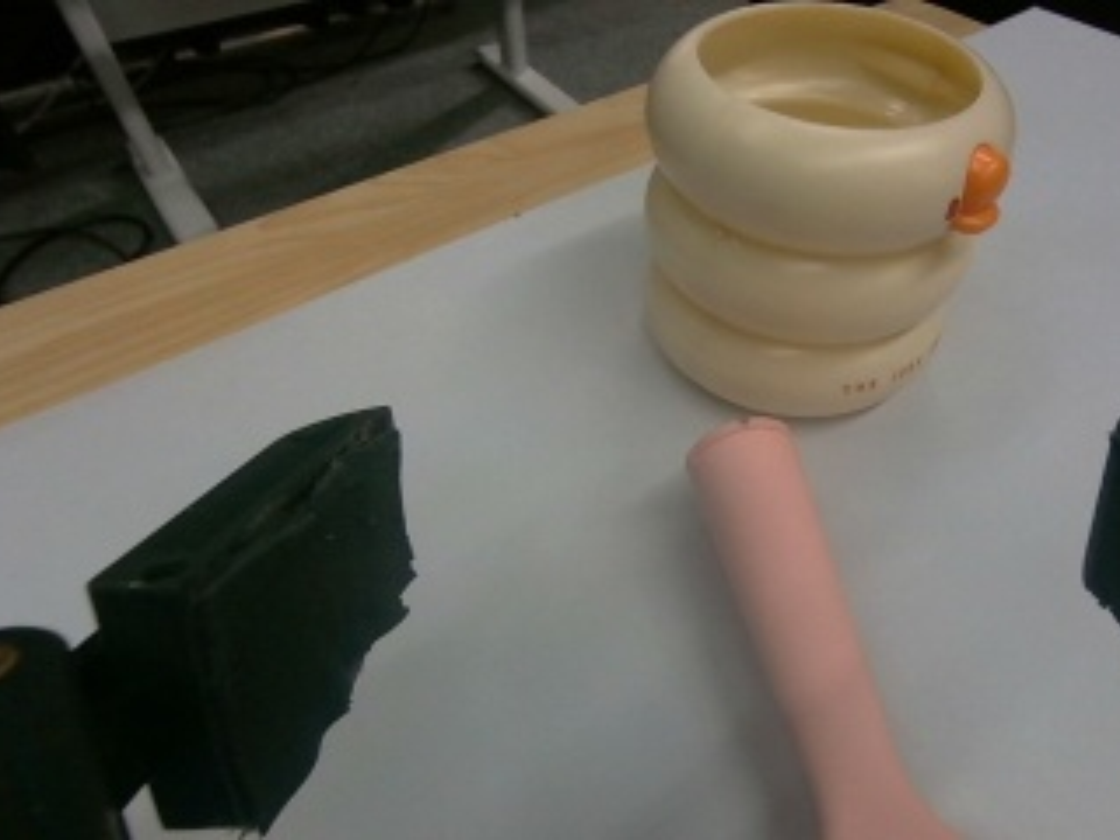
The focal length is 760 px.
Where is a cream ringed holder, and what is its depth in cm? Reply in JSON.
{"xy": [827, 197], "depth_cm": 18.5}
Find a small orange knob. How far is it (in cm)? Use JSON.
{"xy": [981, 183], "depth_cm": 18.8}
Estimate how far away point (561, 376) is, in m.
0.26
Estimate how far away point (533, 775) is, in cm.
17.5
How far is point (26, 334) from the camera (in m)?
0.29
